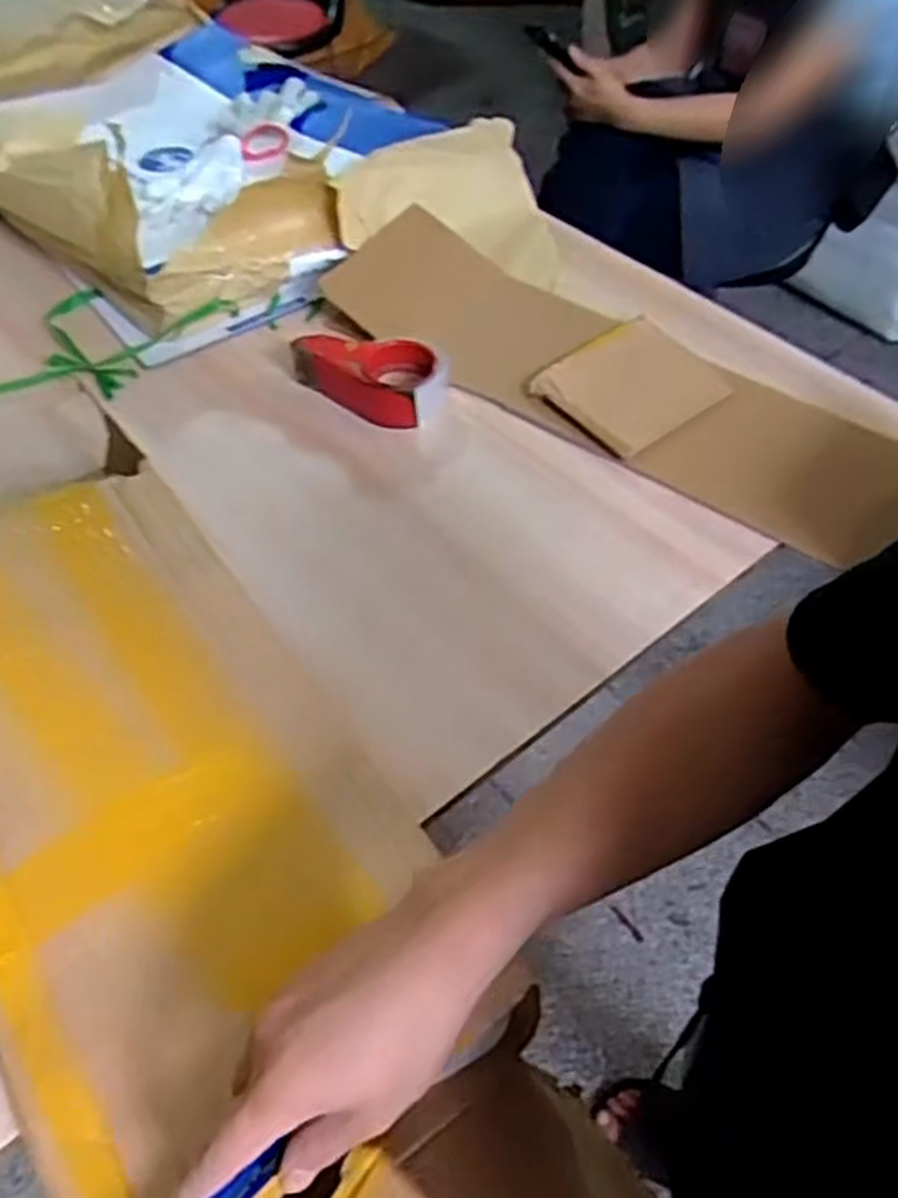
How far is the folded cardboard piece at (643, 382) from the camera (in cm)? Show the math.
Edge pixels: (529, 384), (732, 391)
Actual size ≈ 22.6 cm
Size in the image = √((732 − 529)² + (391 − 384)²) = 203 px
Focal length ≈ 930 px
Distance = focal length × actual size / size in the image = 930 × 22.6 / 203 = 103.5 cm
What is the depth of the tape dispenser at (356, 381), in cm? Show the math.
Edge pixels: (293, 362), (440, 373)
Actual size ≈ 16.8 cm
Size in the image = √((440 − 293)² + (373 − 362)²) = 147 px
Distance = focal length × actual size / size in the image = 930 × 16.8 / 147 = 106.3 cm
